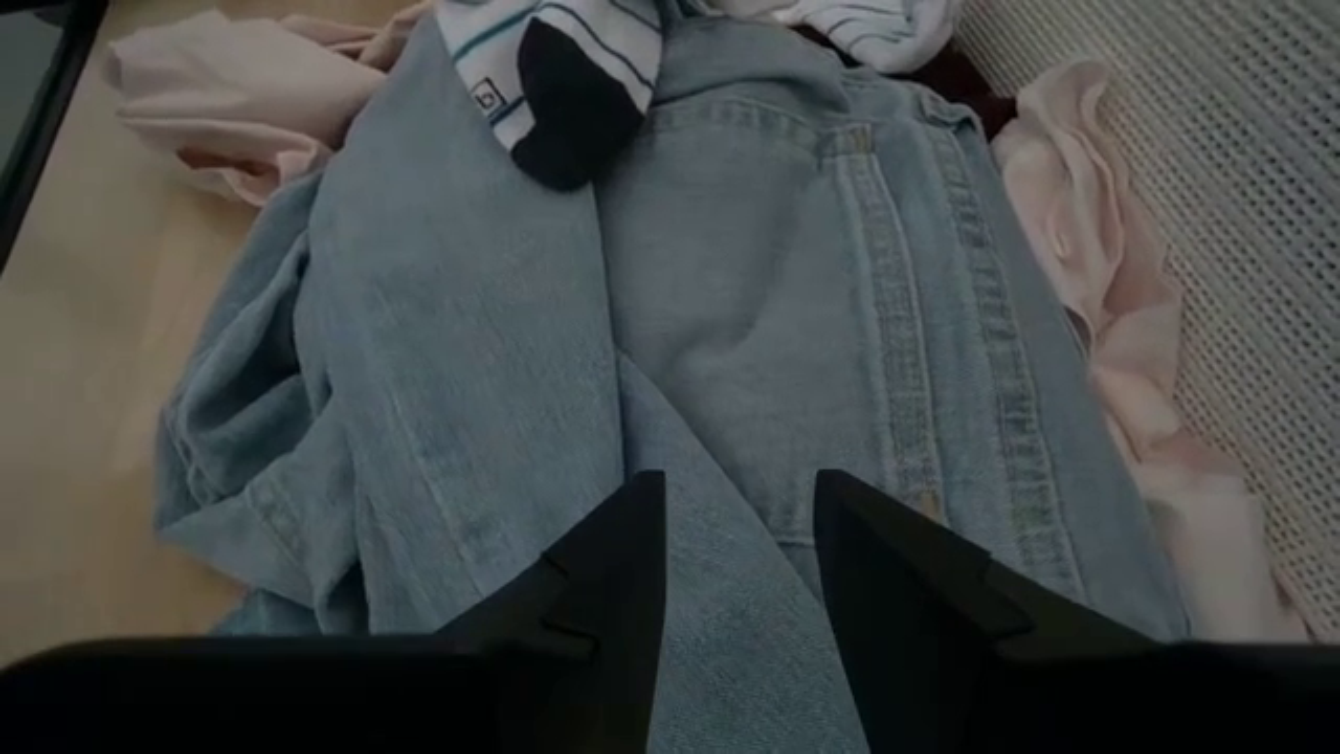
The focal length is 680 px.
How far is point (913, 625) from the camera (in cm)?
7.0
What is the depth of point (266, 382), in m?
0.234
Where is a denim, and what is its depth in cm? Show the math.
Position in the image: (761, 315)
Edge pixels: (174, 393), (1085, 379)
Span in pixels = √((1085 − 174)² + (393 − 379)²) = 911 px
Real span ≈ 27.9 cm
Depth = focal length × real span ÷ span in pixels = 680 × 27.9 ÷ 911 = 20.8 cm
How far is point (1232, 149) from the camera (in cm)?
18.1
